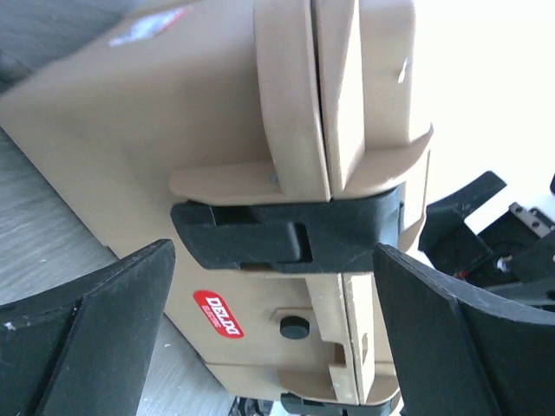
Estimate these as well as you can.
Against the tan case at (203, 112), is the black latch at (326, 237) positioned right or left in this shot? -> right
moving the gripper 74 mm forward: do the fingertips end up past the tan case at (203, 112)? Write 1 for yes and 0 for no. -> 1
can you tell me if the black latch is down or up from the tan case at (203, 112) in the picture? -> down
